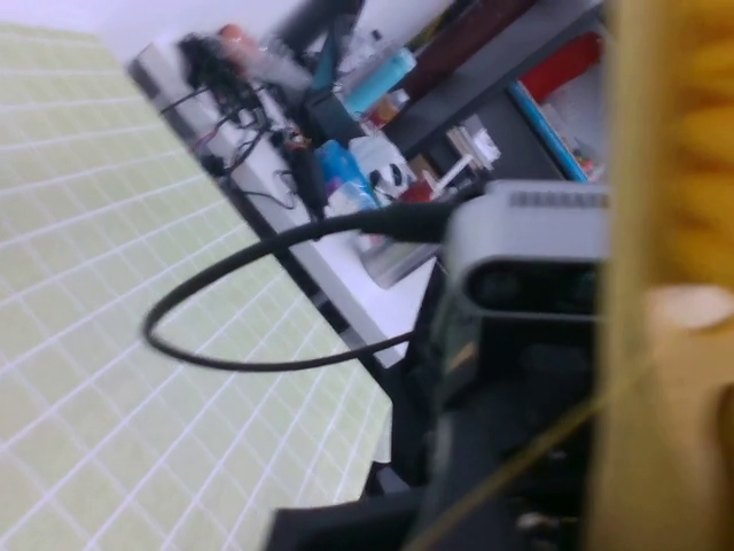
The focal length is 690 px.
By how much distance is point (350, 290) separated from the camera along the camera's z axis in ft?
3.466

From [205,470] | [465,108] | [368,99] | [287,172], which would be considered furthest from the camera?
[465,108]

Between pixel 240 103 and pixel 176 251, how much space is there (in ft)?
1.577

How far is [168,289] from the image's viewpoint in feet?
2.150

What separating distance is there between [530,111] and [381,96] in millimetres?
603

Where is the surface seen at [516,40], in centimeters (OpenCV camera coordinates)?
(54.5, -86.6, 247.1)

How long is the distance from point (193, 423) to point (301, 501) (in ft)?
0.420

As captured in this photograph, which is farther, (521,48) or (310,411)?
(521,48)

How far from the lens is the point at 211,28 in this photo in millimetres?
1119

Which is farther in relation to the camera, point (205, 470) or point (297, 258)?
point (297, 258)

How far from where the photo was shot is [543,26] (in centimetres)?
244.6

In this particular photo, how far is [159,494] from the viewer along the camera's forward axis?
49.4cm

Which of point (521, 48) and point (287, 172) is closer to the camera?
point (287, 172)

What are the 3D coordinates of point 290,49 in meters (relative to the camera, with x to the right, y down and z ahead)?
(-0.152, -0.495, 1.464)

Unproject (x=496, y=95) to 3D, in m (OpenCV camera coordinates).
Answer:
(0.460, -0.654, 2.404)

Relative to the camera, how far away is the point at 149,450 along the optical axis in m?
0.511

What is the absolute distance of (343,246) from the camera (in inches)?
45.55

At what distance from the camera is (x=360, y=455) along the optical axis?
0.764 metres

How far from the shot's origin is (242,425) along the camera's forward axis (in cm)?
62.1

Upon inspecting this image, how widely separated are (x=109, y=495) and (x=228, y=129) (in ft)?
2.305

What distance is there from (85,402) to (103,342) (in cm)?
6.4

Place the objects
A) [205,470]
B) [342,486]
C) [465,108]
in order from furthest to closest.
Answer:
1. [465,108]
2. [342,486]
3. [205,470]

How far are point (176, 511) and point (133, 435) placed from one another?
6.3 centimetres
